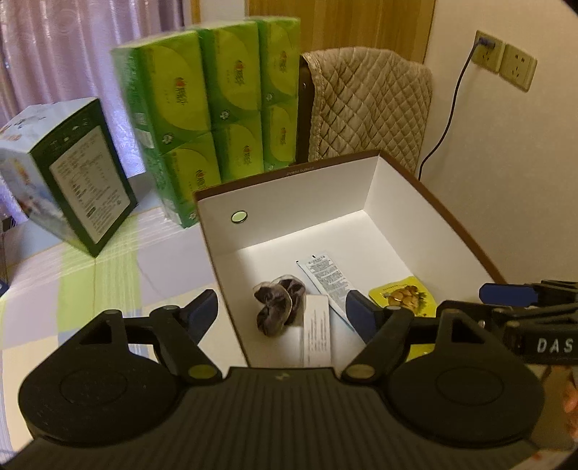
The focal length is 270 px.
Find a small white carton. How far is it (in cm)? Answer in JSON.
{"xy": [317, 333], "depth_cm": 25.2}
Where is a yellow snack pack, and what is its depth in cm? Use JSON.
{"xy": [401, 297], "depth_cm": 29.9}
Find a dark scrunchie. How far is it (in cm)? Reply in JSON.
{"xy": [276, 304], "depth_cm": 27.0}
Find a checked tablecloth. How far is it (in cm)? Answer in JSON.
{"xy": [90, 289], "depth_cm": 30.8}
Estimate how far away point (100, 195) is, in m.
0.32
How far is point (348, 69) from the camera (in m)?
0.46
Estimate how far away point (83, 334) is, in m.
0.07
